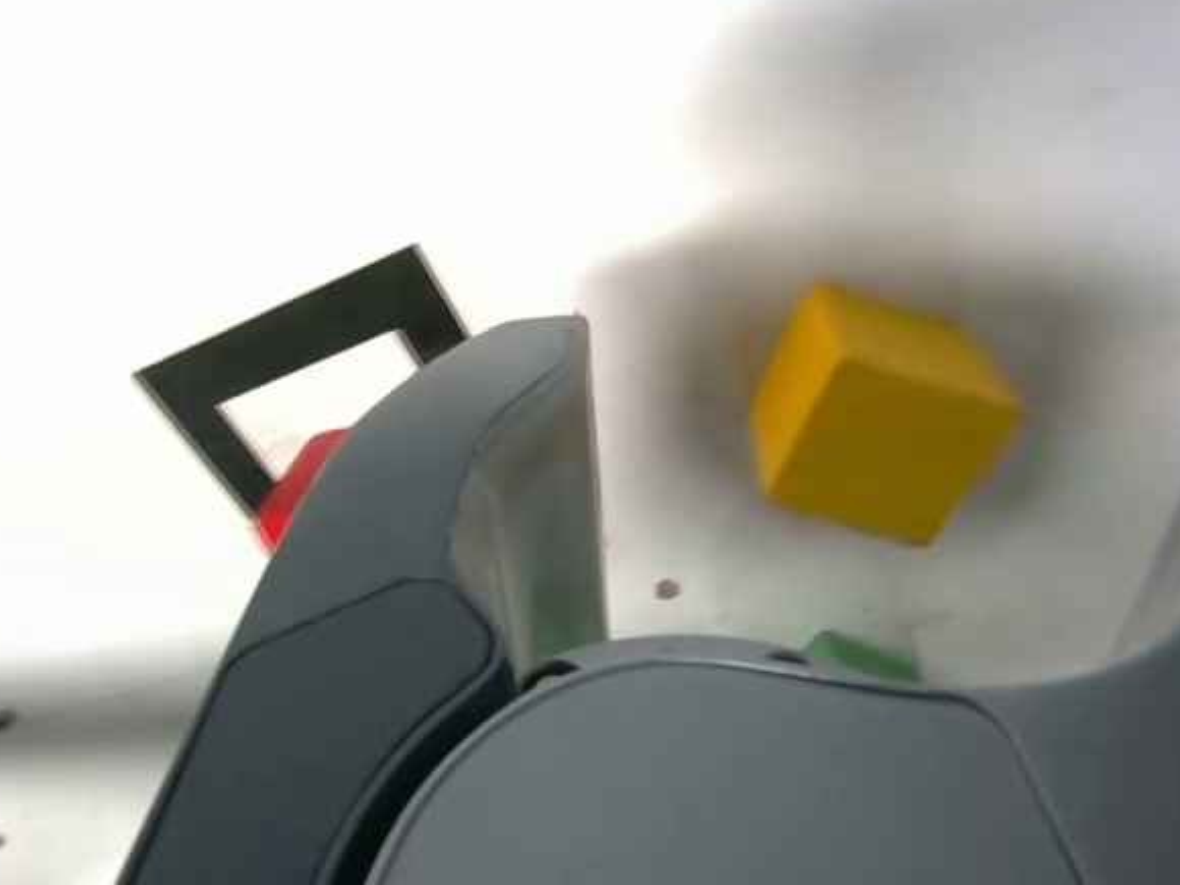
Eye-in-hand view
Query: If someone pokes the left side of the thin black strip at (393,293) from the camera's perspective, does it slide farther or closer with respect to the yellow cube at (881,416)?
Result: Closer
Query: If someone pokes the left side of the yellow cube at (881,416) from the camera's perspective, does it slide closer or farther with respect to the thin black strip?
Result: Farther
